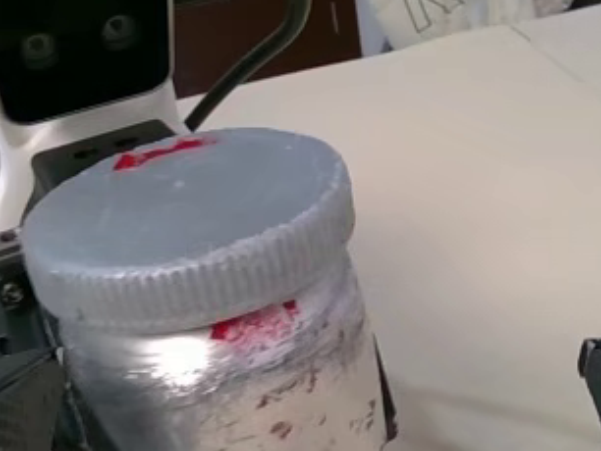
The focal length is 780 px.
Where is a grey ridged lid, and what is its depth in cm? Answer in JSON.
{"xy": [189, 232], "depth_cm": 10.1}
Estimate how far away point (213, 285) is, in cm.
9.5
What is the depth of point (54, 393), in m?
0.103
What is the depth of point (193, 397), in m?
0.101
